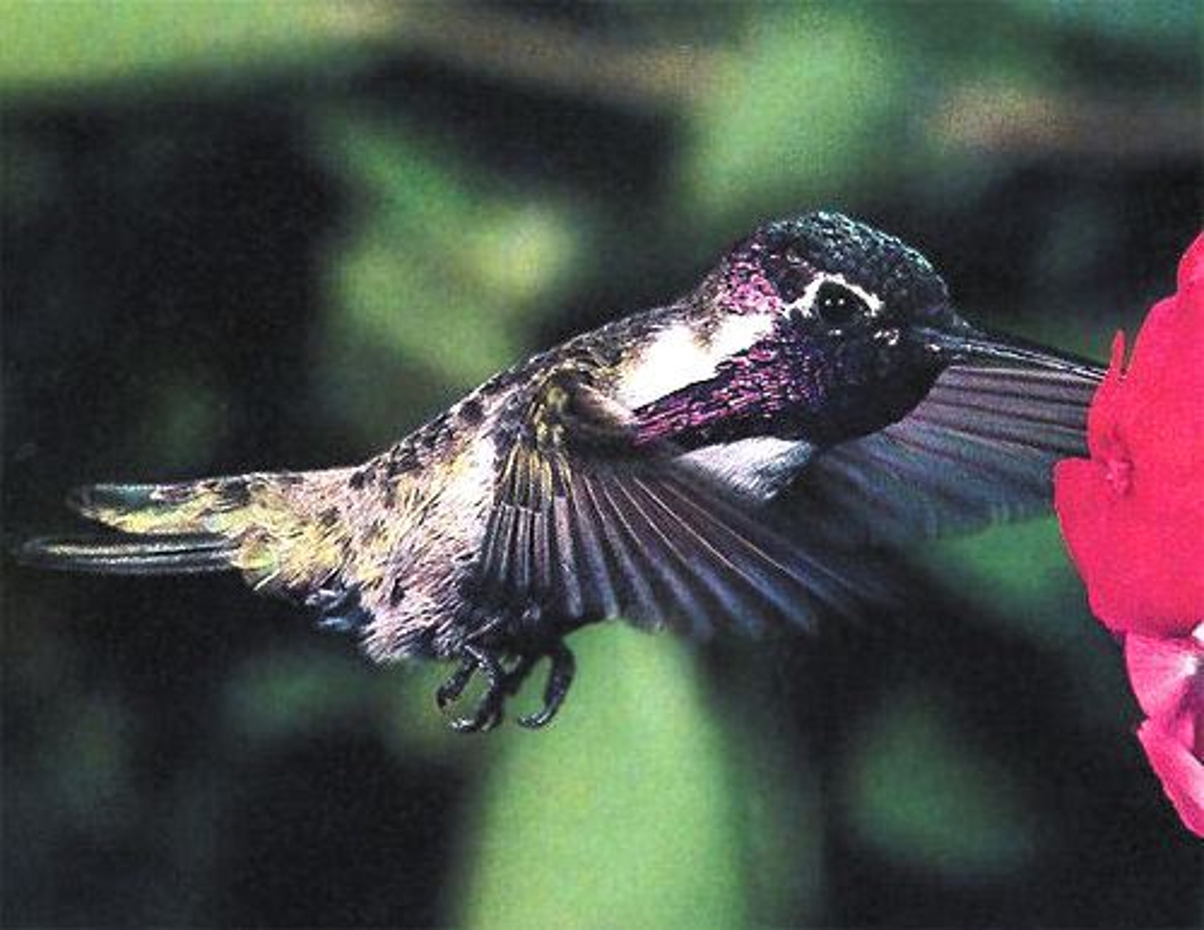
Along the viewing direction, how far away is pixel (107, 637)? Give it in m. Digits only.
0.289

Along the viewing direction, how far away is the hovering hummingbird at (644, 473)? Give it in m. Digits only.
0.242

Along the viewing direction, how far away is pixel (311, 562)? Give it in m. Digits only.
0.264

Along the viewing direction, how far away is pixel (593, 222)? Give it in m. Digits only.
0.277

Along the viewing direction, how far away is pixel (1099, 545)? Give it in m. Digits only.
0.213

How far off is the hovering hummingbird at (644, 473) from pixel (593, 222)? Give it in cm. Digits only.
4.2

